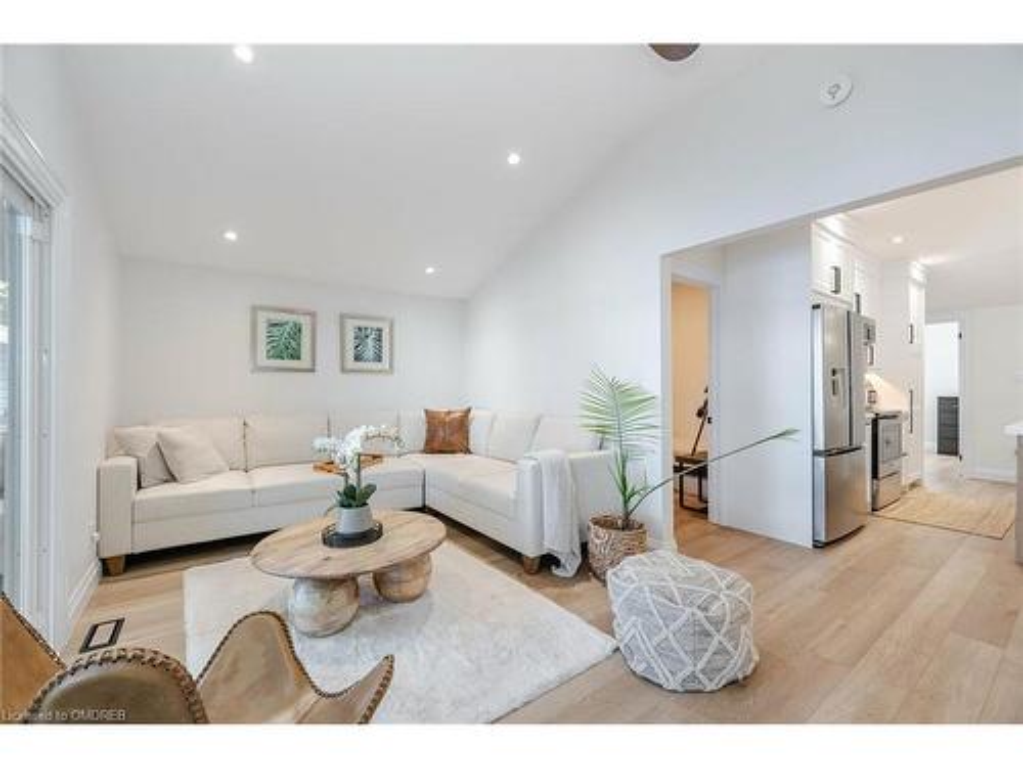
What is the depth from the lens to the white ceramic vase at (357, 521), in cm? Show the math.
Edge pixels: (334, 522), (375, 522)
Real size parallel to the image plane ≈ 19.9 cm
Size in pixels = 375 - 334 = 41 px
Focal length ≈ 440 px
Depth = focal length × real size / size in pixels = 440 × 19.9 / 41 = 213.6 cm
